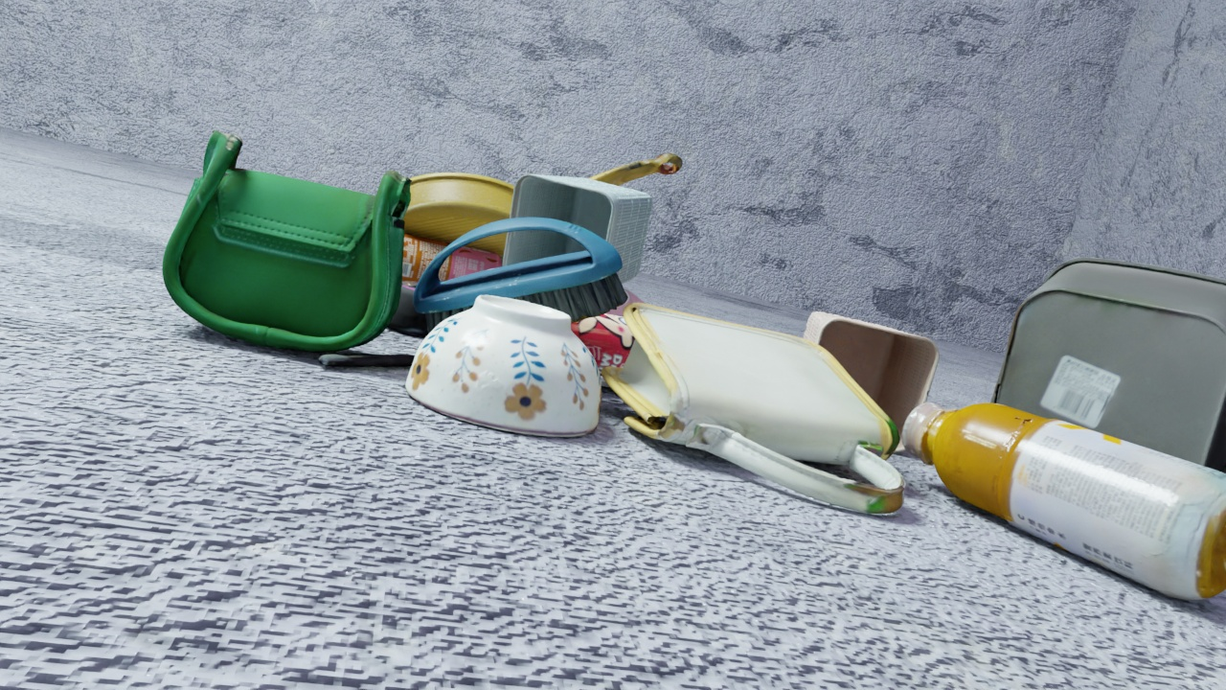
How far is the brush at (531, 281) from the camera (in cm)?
56.9
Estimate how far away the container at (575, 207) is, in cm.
75.5
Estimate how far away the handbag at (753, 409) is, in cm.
53.0
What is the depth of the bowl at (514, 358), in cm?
50.7
